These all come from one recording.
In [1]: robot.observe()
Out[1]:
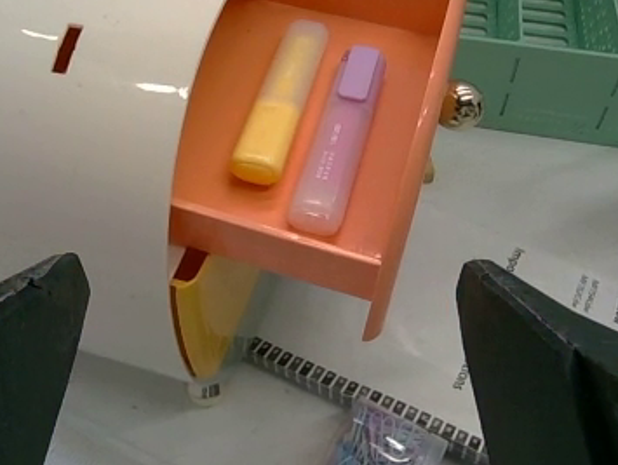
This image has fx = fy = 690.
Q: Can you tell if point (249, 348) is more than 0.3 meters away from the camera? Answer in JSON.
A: {"result": true}
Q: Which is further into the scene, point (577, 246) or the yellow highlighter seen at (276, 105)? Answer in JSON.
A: {"result": "point (577, 246)"}
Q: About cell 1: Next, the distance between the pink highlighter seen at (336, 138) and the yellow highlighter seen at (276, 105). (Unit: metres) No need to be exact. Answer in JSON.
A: {"result_m": 0.03}
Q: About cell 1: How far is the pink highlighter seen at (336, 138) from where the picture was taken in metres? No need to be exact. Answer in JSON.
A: {"result_m": 0.31}
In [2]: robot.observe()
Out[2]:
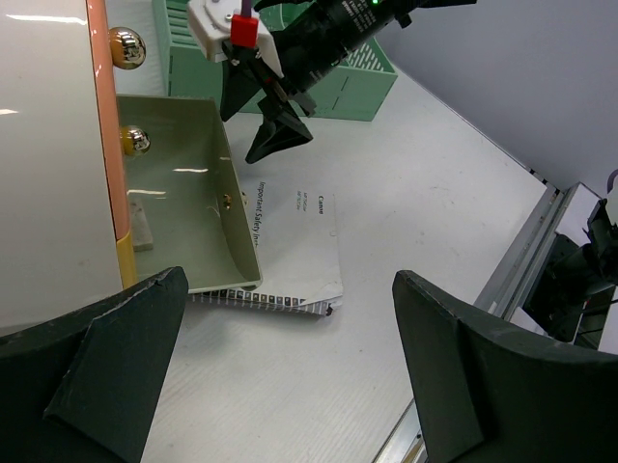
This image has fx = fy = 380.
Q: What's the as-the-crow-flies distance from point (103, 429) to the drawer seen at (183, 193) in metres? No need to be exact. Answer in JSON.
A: {"result_m": 0.36}
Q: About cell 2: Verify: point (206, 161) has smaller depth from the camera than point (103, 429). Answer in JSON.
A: {"result": false}
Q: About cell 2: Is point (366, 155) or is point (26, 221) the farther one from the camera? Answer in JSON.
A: {"result": "point (366, 155)"}
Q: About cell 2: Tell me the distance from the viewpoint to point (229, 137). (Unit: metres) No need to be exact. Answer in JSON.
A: {"result_m": 0.50}
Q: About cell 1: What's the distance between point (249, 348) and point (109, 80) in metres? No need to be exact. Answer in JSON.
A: {"result_m": 0.23}
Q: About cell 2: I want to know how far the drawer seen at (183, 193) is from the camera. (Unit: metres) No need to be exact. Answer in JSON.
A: {"result_m": 0.42}
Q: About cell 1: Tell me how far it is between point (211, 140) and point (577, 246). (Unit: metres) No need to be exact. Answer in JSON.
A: {"result_m": 0.32}
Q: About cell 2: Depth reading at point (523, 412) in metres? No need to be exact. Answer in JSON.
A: {"result_m": 0.06}
